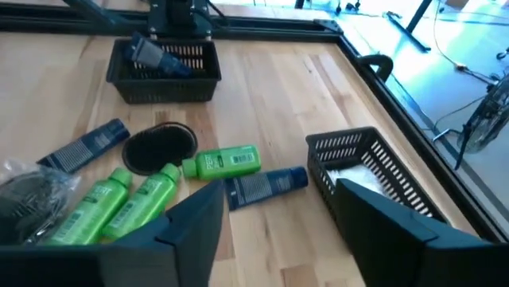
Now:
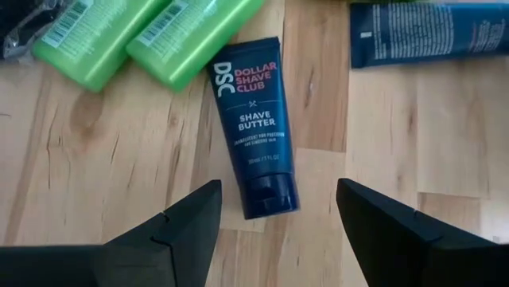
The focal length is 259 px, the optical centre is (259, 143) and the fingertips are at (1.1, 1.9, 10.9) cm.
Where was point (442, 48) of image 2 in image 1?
[268, 192]
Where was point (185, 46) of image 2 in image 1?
[136, 222]
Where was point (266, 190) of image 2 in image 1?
out of view
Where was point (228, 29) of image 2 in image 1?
[160, 207]
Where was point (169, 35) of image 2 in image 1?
[127, 219]
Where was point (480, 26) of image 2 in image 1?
[279, 180]
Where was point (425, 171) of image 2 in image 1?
[281, 256]
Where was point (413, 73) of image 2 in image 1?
[261, 206]
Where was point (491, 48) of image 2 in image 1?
[288, 188]
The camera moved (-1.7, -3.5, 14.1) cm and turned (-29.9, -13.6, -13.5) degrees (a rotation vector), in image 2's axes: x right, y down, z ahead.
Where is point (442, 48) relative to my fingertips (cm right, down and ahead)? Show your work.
Match in image 1: (268, 192)
Lens distortion: small
Corrected for the turn = (268, 192) rotated by (29.9, 13.6, 13.5) degrees = (338, 62)
Shift in x = 338 - 442 = -104 px
Pixels from centre = 338 - 259 = 79 px
Depth = (focal length · move right - pixels from centre · move ahead) / shift = (259 · (-1.7) - 79 · 14.1) / (-104) = (-440.3 - 1113.9) / (-104) = -1554.2 / (-104) = 14.9 cm
Right of the camera ≈ 10.7 cm
Down from the camera ≈ -5.5 cm
Offset = (right, down, depth) - fingertips = (10.7, -5.5, 14.9) - (1.1, 1.9, 10.9) = (9.6, -7.4, 4.0) cm
If I closed now, would that point be between the fingertips? no
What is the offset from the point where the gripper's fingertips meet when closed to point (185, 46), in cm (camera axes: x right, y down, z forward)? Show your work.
Match in image 1: (136, 222)
Lens distortion: small, but the point shifts too little to triangulate reliably
Estimated depth ≈ 13.2 cm
Right of the camera = (x - centre x) · depth / focal length = (185 - 259) · 13.2 / 259 = -3.8 cm
Down from the camera = (y - centre y) · depth / focal length = (46 - 143) · 13.2 / 259 = -4.9 cm
Offset = (right, down, depth) - fingertips = (-3.8, -4.9, 13.2) - (1.1, 1.9, 10.9) = (-4.9, -6.8, 2.3) cm
If I closed now, would that point be between the fingertips? no
